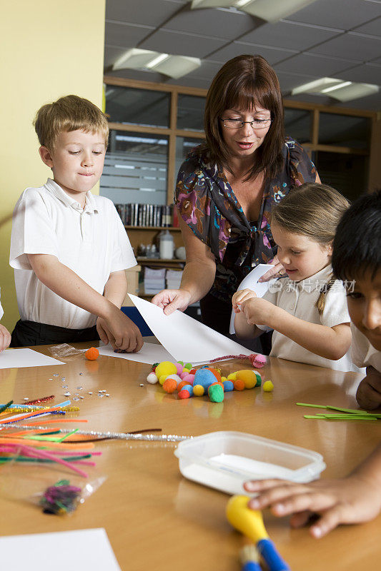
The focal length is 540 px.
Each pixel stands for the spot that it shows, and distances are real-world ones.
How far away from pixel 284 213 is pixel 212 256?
1.19 feet

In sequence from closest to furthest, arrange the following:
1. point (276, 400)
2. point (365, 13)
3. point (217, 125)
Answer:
point (276, 400) < point (217, 125) < point (365, 13)

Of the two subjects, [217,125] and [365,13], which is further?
[365,13]

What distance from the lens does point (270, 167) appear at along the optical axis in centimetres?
171

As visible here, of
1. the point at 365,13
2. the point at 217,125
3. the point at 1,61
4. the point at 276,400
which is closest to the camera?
the point at 276,400

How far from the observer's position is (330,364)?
4.55 feet

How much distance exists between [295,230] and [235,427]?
766 millimetres

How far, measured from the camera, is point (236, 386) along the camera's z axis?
1.04m

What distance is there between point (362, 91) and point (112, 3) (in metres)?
3.29

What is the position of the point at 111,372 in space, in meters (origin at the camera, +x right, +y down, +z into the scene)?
(-0.17, 0.19, 1.18)

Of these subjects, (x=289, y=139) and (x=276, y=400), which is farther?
(x=289, y=139)

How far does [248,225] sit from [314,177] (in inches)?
10.6

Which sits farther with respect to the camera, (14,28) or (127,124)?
(127,124)

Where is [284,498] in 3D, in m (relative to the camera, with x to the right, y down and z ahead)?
(0.09, 0.19, 0.49)

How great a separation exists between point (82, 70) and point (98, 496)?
229cm

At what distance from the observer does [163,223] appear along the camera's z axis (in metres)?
6.10

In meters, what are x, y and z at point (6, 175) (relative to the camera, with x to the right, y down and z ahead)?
(-0.79, -0.48, 2.31)

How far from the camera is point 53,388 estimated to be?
1.01 metres

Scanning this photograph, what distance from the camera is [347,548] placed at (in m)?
0.47

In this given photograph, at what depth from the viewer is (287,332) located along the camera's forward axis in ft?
4.28

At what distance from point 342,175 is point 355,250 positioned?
6.77 meters

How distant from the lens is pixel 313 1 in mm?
3865

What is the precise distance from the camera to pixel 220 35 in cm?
453
